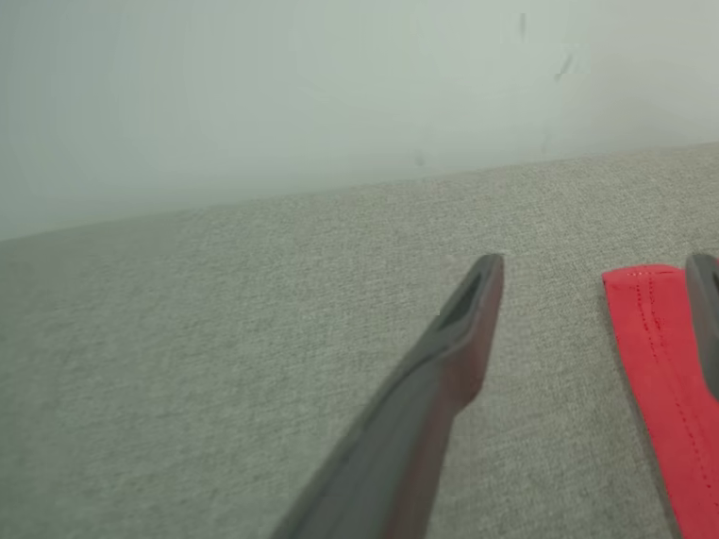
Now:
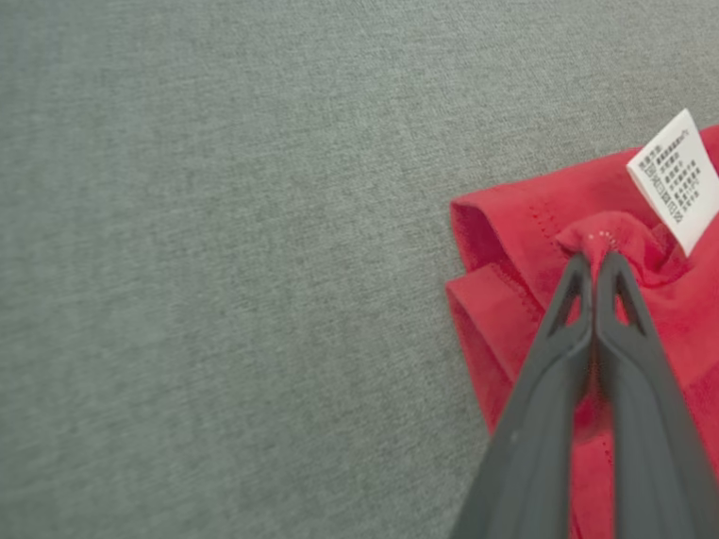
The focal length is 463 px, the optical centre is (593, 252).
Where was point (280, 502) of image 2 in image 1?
out of view
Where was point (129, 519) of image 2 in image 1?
out of view
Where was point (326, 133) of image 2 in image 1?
[559, 416]
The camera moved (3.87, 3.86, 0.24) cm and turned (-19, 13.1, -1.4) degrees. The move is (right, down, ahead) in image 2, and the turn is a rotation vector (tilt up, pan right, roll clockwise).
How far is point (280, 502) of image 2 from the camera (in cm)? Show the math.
Match in image 1: out of view, so can't triangulate
Depth ≈ 10.0 cm
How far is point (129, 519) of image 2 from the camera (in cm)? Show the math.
Match in image 1: out of view, so can't triangulate
Depth ≈ 9.1 cm
